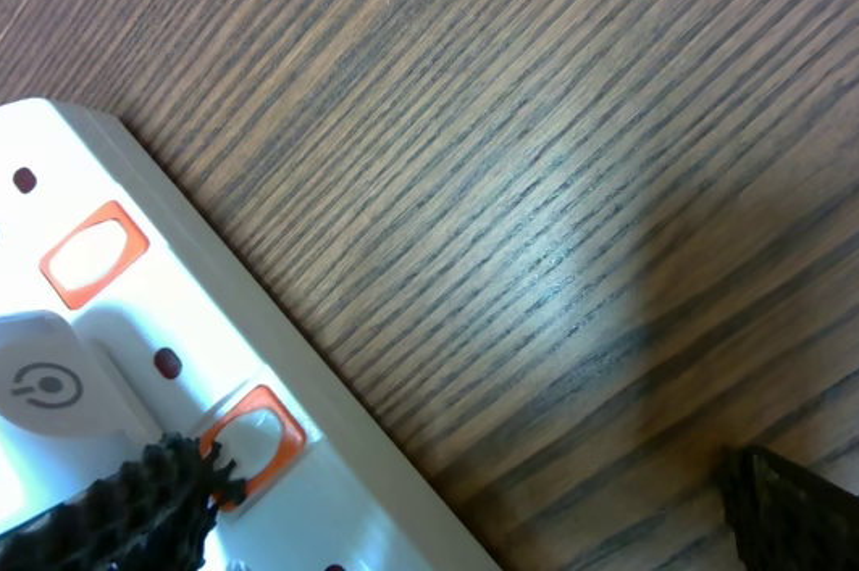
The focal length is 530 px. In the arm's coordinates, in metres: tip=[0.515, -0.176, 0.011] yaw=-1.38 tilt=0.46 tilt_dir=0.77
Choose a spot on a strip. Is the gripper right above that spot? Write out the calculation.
Strip: at (339, 458)
Spot straight below the gripper: (502, 434)
Offset right in the image: about -0.029 m
Offset up in the image: about -0.003 m
Image right, in the arm's axes = (cos(yaw), sin(yaw)) = (cos(-1.38), sin(-1.38)) = (0.190, -0.982)
Image up, in the arm's axes = (-sin(yaw), cos(yaw)) = (0.982, 0.190)
Move = offset right * image right + offset up * image up = -0.029 * (0.190, -0.982) + (-0.003) * (0.982, 0.190) = (-0.008, 0.028) m
Target = tip + move = (0.515, -0.176) + (-0.008, 0.028) = (0.507, -0.148) m
Length of the move = sqrt((-0.008)^2 + 0.028^2) = 0.029 m
Lined up (within 0.02 m)? 0.029 >= 0.02, so no
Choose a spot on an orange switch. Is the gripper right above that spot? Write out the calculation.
Orange switch: at (257, 429)
Spot straight below the gripper: (502, 434)
Offset right in the image: about -0.045 m
Offset up in the image: about 0.003 m
Image right, in the arm's axes = (cos(yaw), sin(yaw)) = (cos(-1.38), sin(-1.38)) = (0.190, -0.982)
Image up, in the arm's axes = (-sin(yaw), cos(yaw)) = (0.982, 0.190)
Move = offset right * image right + offset up * image up = -0.045 * (0.190, -0.982) + 0.003 * (0.982, 0.190) = (-0.006, 0.045) m
Target = tip + move = (0.515, -0.176) + (-0.006, 0.045) = (0.509, -0.131) m
Length of the move = sqrt((-0.006)^2 + 0.045^2) = 0.045 m
Lined up (within 0.02 m)? 0.045 >= 0.02, so no
